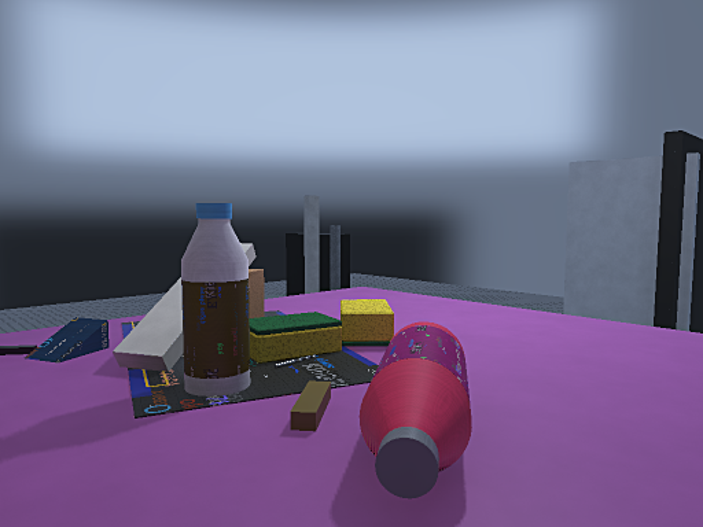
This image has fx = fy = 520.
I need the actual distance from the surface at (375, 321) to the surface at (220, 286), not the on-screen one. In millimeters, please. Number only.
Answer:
222
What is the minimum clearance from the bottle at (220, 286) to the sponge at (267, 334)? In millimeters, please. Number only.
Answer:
42
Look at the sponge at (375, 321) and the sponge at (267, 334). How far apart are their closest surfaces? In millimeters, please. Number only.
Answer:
10
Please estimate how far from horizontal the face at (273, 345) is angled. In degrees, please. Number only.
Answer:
90
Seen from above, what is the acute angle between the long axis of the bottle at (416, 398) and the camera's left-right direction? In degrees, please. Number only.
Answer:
79
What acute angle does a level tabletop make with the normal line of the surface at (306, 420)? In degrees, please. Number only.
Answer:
0
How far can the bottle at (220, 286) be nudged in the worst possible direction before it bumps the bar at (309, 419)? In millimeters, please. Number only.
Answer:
58
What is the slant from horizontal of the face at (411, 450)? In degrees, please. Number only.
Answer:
90
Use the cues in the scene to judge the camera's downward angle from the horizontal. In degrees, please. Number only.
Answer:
5
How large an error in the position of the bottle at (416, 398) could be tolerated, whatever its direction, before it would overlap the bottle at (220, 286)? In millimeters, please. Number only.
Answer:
121
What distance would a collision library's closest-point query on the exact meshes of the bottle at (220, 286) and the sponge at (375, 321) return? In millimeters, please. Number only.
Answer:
146
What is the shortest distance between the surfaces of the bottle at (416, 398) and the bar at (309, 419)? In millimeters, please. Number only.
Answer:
42
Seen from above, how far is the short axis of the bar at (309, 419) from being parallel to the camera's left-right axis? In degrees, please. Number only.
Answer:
6
